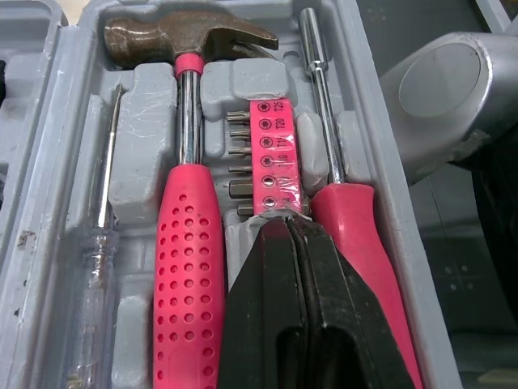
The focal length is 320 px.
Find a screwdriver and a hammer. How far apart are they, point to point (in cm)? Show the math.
Screwdriver: pixel (342, 206), depth ≈ 10.2 cm
Hammer: pixel (186, 38), depth ≈ 12.9 cm
Gap in the image plane ≈ 8.8 cm
Depth gap = 12.9 - 10.2 = 2.7 cm
Distance = sqrt(gap in the image plane^2 + depth gap^2) = sqrt(8.8^2 + 2.7^2) = 9.2 cm
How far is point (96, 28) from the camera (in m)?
0.129
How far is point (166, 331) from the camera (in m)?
0.089
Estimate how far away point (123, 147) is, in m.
0.112
